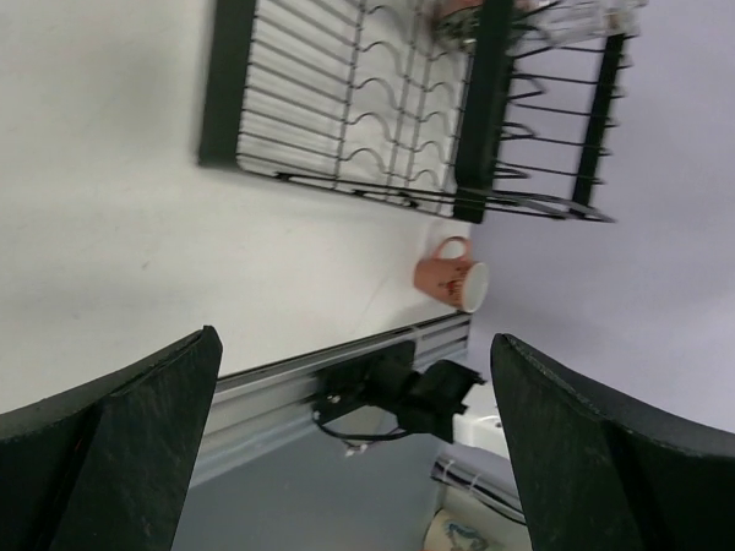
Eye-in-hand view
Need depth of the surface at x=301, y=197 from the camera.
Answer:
Around 479mm.
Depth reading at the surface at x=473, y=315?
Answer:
Around 857mm.
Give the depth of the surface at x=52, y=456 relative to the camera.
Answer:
Around 74mm.
